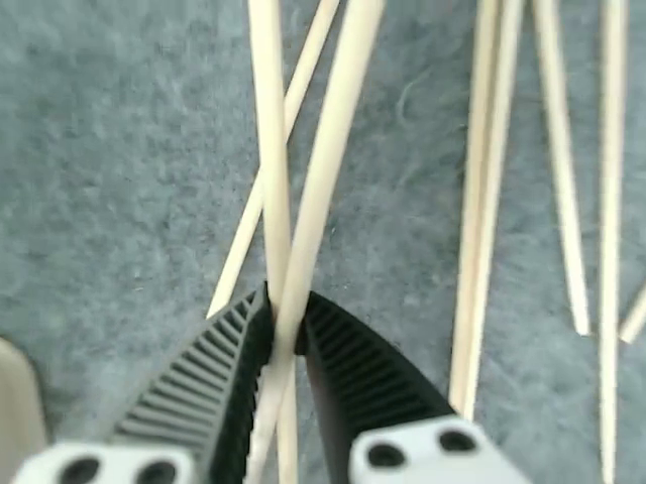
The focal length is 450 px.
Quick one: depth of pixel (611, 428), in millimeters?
approximately 181 mm
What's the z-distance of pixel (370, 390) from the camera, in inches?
approximately 3.7 in
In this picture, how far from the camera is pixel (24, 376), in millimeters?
approximately 164 mm
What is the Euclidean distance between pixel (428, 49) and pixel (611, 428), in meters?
approximately 0.162 m
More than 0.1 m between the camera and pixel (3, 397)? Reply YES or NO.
YES
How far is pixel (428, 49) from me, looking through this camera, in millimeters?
approximately 146 mm
